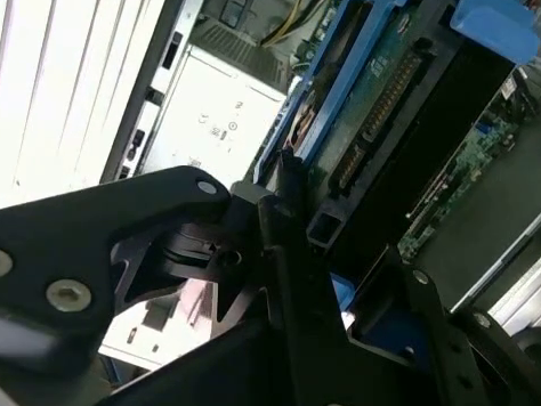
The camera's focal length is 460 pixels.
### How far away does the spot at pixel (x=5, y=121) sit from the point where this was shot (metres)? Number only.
0.536

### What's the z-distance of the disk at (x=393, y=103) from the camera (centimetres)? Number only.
11.2

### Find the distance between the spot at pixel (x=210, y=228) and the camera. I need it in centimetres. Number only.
11.0

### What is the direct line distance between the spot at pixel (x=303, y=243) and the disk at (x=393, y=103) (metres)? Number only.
0.042

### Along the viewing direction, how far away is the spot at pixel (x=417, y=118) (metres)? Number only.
0.108

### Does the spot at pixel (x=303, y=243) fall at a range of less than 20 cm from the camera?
yes

